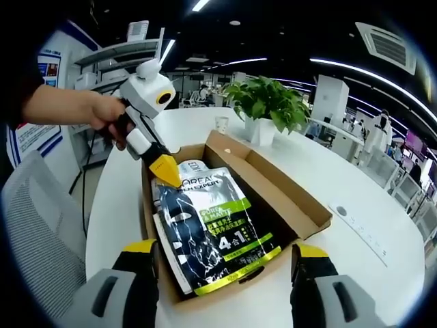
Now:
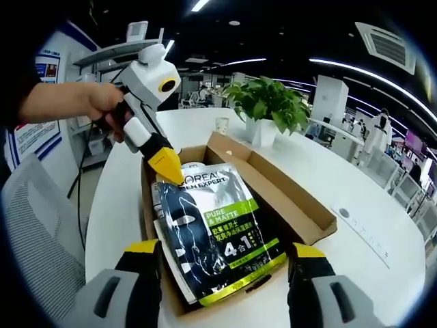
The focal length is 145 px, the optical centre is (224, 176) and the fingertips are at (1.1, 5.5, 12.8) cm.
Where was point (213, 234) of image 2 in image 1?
[208, 229]
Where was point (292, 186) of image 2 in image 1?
[290, 184]
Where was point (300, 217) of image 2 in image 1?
[297, 214]
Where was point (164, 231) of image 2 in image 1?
[163, 225]
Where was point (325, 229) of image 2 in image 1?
[321, 225]
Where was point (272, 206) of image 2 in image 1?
[268, 203]
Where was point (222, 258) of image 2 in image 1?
[217, 251]
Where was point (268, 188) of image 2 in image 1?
[266, 185]
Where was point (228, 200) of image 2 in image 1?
[222, 200]
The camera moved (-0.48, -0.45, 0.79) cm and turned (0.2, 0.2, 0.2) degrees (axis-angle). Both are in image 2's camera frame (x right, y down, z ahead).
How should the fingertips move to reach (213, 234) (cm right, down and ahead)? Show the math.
In image 1: (208, 229)
Lens distortion: small
With the camera's turn undone = (208, 229) rotated by (-0.2, -0.2, -0.2) degrees = (208, 230)
Disparity in x = 208 - 213 = -5 px, too small to triangulate
Depth by eye ≈ 15.1 cm
Right of the camera ≈ -1.1 cm
Down from the camera ≈ 6.4 cm
From the fingertips = (right, down, depth) - fingertips = (-1.1, 6.4, 15.1) - (1.1, 5.5, 12.8) = (-2.2, 0.9, 2.3) cm
If I closed now, would that point be between the fingertips? no
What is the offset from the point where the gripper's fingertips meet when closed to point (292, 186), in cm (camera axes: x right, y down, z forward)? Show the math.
In image 1: (290, 184)
Lens distortion: small
With the camera's turn undone = (290, 184) rotated by (-0.2, -0.2, -0.2) degrees = (289, 184)
Disparity in x = 289 - 292 = -3 px, too small to triangulate
Depth by eye ≈ 31.0 cm
Right of the camera ≈ 16.0 cm
Down from the camera ≈ 2.4 cm
From the fingertips = (right, down, depth) - fingertips = (16.0, 2.4, 31.0) - (1.1, 5.5, 12.8) = (14.9, -3.1, 18.2) cm
If I closed now, would that point be between the fingertips? no
